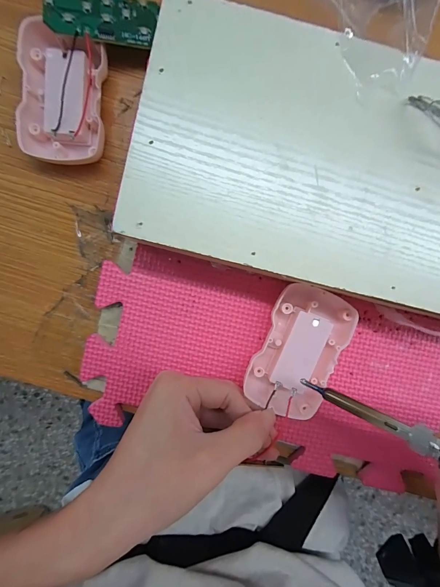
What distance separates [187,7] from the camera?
0.482 ft

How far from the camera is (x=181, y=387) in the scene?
16.3 centimetres

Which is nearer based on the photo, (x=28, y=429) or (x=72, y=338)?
(x=72, y=338)

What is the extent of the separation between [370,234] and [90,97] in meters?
0.198

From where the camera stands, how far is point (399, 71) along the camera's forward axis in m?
0.148

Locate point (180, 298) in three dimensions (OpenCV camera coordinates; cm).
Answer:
(-2.9, 0.3, 20.2)

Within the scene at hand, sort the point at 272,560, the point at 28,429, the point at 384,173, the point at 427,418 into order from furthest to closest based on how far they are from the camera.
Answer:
1. the point at 28,429
2. the point at 427,418
3. the point at 272,560
4. the point at 384,173

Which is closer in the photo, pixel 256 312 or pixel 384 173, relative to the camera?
pixel 384 173

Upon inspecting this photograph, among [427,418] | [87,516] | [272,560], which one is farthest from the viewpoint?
[427,418]

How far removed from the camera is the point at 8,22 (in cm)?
19.7

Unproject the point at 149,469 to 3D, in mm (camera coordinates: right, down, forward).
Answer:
(-36, 89, 140)

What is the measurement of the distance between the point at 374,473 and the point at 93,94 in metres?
0.336

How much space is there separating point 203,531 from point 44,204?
27.2 centimetres

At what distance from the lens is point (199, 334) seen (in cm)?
20.4

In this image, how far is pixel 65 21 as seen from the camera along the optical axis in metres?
0.175

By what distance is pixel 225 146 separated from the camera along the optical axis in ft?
0.502

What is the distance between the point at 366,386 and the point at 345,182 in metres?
0.146

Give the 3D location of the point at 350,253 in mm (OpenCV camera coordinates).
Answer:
(74, -23, 158)

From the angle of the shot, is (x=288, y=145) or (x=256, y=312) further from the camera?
(x=256, y=312)

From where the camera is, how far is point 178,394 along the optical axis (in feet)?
0.528

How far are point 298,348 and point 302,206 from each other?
0.306ft

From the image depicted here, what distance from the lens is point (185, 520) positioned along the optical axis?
0.215 metres
